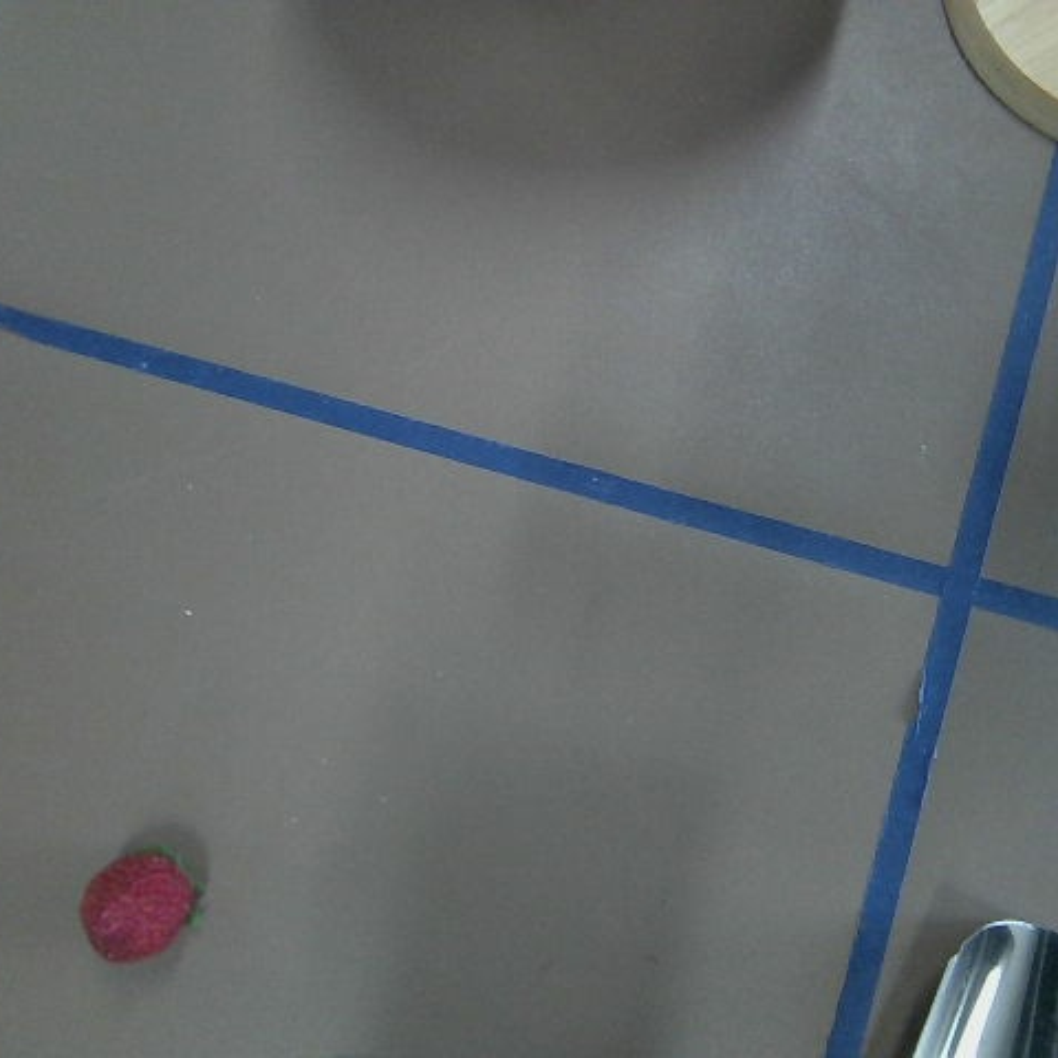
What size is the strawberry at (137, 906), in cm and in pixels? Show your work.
Physical span ≈ 3.1 cm
Edges: (101, 870), (173, 942)
Apparent span = √((173 − 101)² + (942 − 870)²) = 102 px
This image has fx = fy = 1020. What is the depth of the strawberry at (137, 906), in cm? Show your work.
Depth = focal length × physical span ÷ apparent span = 1020 × 3.1 ÷ 102 = 31.0 cm
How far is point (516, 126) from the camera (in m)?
0.36
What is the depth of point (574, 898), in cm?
31.8
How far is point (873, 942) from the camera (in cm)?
31.0
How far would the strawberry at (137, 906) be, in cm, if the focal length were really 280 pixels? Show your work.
Depth = focal length × physical span ÷ apparent span = 280 × 3.1 ÷ 102 = 8.5 cm
